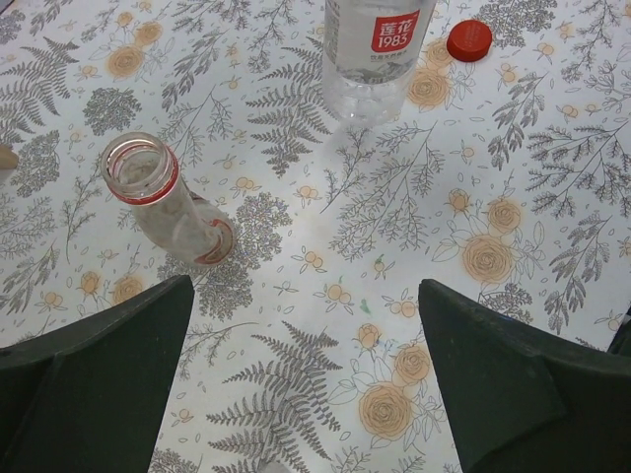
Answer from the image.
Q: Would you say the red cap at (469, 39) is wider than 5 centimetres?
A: no
